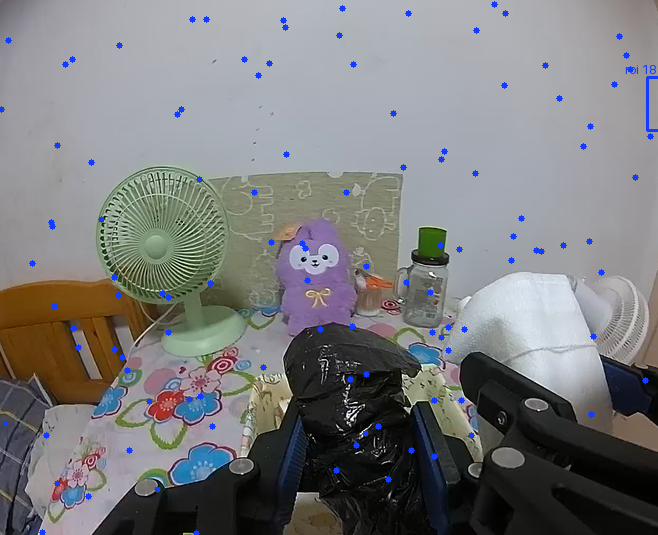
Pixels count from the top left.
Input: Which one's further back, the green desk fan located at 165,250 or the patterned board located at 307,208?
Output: The patterned board.
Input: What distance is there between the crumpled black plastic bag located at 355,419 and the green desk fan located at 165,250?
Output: 16.3 inches.
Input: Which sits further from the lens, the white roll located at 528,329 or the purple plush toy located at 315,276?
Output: The purple plush toy.
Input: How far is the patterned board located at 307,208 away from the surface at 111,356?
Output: 24.0 inches.
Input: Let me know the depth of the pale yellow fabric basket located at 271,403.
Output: 12.4 inches.
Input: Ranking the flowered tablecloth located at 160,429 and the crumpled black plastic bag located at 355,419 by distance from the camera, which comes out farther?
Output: The flowered tablecloth.
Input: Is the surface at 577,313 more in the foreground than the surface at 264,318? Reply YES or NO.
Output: YES.
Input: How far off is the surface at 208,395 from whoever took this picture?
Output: 16.8 inches.
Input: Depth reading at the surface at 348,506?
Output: 3.4 inches.
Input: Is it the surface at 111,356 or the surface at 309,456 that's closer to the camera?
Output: The surface at 309,456.
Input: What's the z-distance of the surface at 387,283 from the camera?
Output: 23.8 inches.
